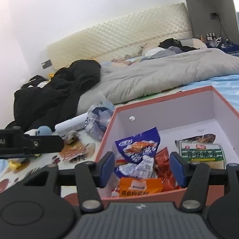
Judging by eye, the red-orange snack packet located at column 73, row 150 is 604 mm from the camera.
Judging by eye, the blue packet located at column 139, row 148 is 392 mm from the camera.
Judging by eye, the green-labelled packet located at column 202, row 154 is 314 mm from the camera.
Judging by eye, the orange packet located at column 139, row 187 is 297 mm from the camera.
